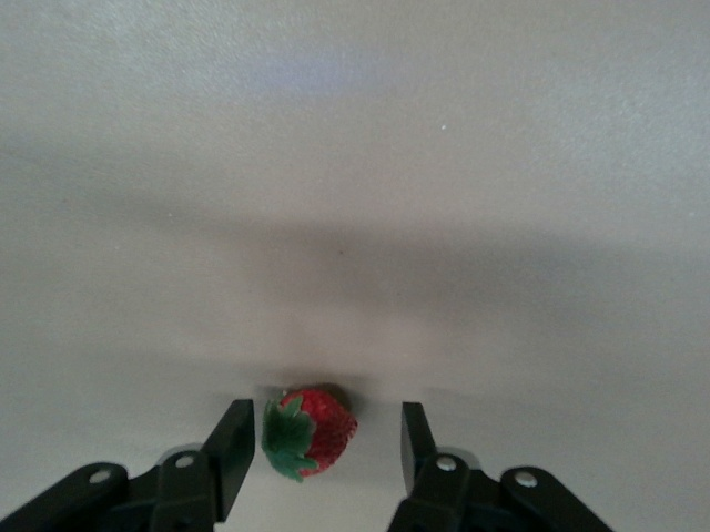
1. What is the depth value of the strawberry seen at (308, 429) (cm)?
15 cm
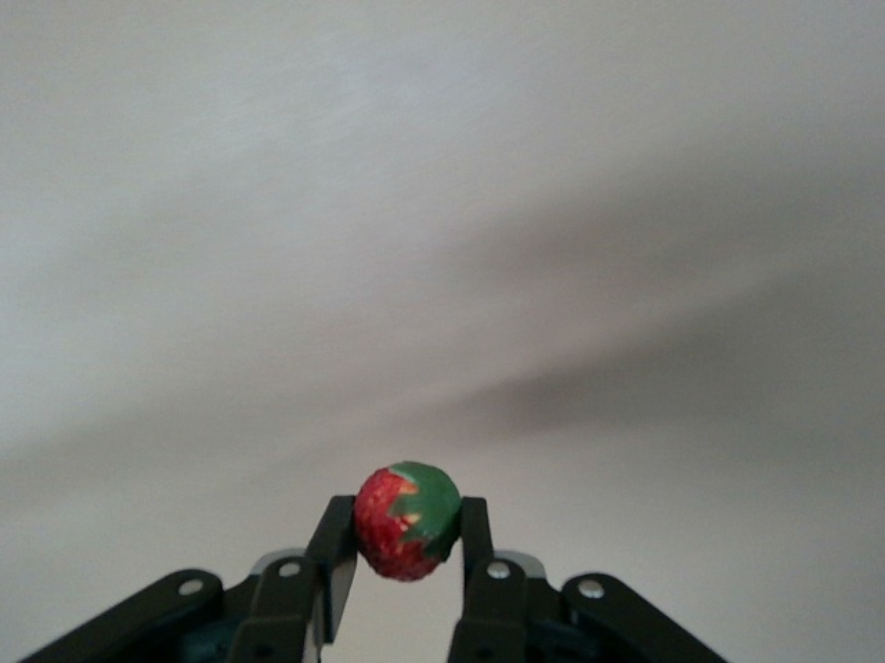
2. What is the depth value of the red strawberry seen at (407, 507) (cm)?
14 cm
